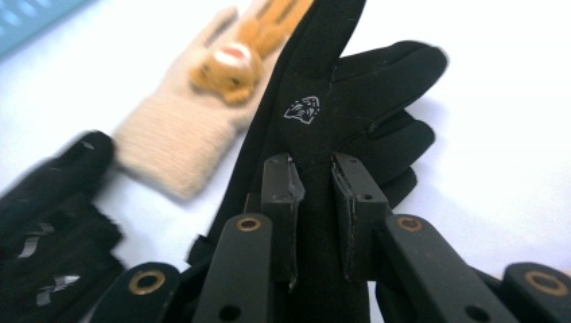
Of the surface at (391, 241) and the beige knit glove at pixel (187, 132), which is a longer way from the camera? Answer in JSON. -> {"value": "beige knit glove at pixel (187, 132)"}
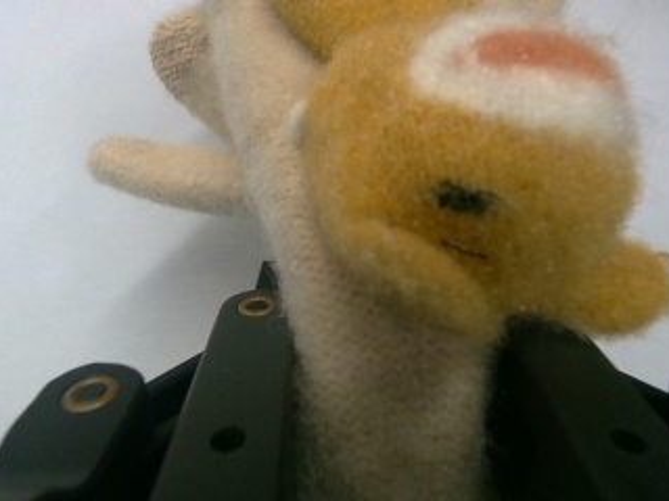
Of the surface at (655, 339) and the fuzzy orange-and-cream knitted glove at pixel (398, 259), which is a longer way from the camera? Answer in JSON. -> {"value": "surface at (655, 339)"}
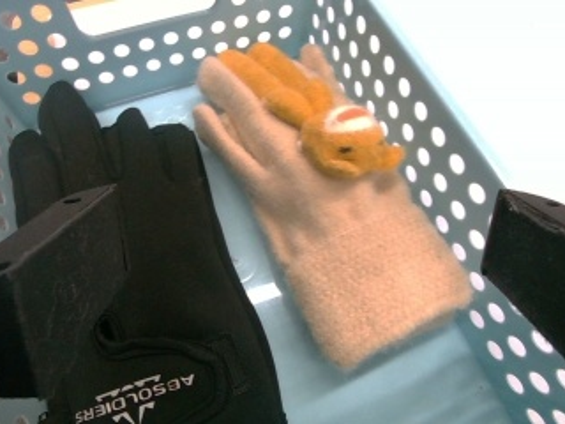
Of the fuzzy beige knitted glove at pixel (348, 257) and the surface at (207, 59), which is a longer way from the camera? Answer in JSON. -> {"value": "surface at (207, 59)"}
